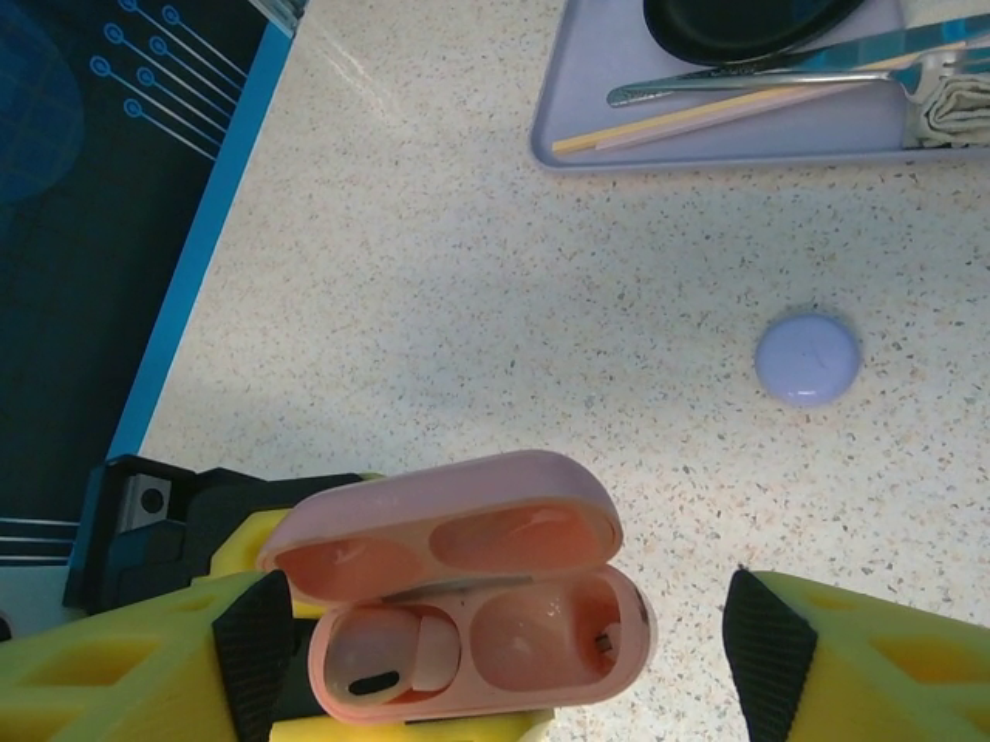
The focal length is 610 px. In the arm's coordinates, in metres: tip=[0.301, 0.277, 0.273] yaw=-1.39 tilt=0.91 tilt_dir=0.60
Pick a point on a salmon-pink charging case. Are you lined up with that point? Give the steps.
Salmon-pink charging case: pixel (480, 642)
Spot straight below the gripper: (525, 601)
Error right in the picture ≈ -0.007 m
Error up in the picture ≈ -0.007 m
Picture right, in the arm's axes = (cos(yaw), sin(yaw)) = (cos(-1.39), sin(-1.39)) = (0.180, -0.984)
Picture up, in the arm's axes = (-sin(yaw), cos(yaw)) = (0.984, 0.180)
Move = error right * picture right + error up * picture up = -0.007 * (0.180, -0.984) + (-0.007) * (0.984, 0.180) = (-0.008, 0.006) m
Target = tip + move = (0.301, 0.277) + (-0.008, 0.006) = (0.293, 0.283) m
Distance to move = sqrt((-0.008)^2 + 0.006^2) = 0.010 m
Lined up (within 0.02 m)? 0.010 < 0.02, so yes
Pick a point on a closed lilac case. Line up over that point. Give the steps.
Closed lilac case: pixel (805, 359)
Spot straight below the gripper: (525, 601)
Error right in the picture ≈ 0.047 m
Error up in the picture ≈ 0.112 m
Picture right, in the arm's axes = (cos(yaw), sin(yaw)) = (cos(-1.39), sin(-1.39)) = (0.180, -0.984)
Picture up, in the arm's axes = (-sin(yaw), cos(yaw)) = (0.984, 0.180)
Move = error right * picture right + error up * picture up = 0.047 * (0.180, -0.984) + 0.112 * (0.984, 0.180) = (0.119, -0.026) m
Target = tip + move = (0.301, 0.277) + (0.119, -0.026) = (0.420, 0.251) m
Distance to move = sqrt(0.119^2 + (-0.026)^2) = 0.122 m
Lined up before moving (within 0.02 m)? 0.122 >= 0.02, so no
